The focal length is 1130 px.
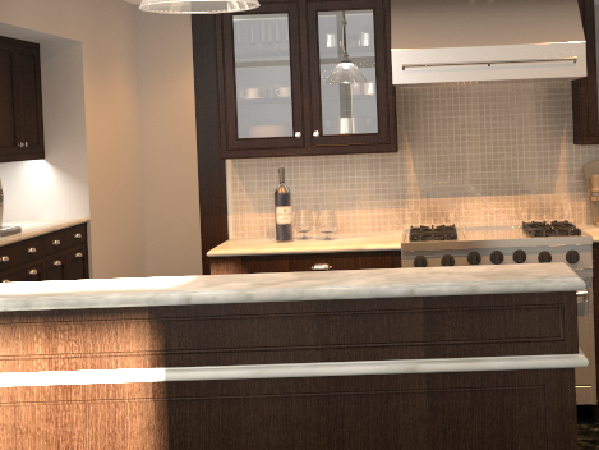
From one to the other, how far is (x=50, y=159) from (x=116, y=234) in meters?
0.95

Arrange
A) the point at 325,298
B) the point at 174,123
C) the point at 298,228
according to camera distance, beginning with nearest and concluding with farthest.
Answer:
the point at 325,298 < the point at 298,228 < the point at 174,123

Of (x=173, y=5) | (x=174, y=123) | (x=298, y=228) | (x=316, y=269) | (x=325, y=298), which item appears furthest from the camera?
(x=174, y=123)

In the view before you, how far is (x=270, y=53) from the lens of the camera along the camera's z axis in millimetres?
5725

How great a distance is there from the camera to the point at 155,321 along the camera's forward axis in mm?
2799

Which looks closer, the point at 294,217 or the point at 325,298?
the point at 325,298

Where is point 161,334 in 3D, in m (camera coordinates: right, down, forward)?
(-0.33, 0.26, 2.81)

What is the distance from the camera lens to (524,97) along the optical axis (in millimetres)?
5882

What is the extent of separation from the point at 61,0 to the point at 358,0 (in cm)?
284

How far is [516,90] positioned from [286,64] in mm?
1231

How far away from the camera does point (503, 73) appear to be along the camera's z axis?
530 centimetres

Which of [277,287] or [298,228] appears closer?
[277,287]

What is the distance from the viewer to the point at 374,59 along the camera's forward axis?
5667 mm

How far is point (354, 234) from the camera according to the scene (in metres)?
5.97

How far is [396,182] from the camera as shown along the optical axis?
600 cm

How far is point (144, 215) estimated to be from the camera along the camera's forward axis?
32.1 ft

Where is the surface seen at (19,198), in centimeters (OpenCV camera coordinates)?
(-200, -20, 830)

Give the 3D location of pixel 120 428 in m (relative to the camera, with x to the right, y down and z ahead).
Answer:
(-0.43, 0.49, 2.84)

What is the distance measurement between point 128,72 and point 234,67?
381 cm

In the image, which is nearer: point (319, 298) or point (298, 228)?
point (319, 298)

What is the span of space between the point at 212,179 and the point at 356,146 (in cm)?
87

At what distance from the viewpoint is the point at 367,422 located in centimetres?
277

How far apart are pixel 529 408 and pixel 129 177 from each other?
22.8 feet
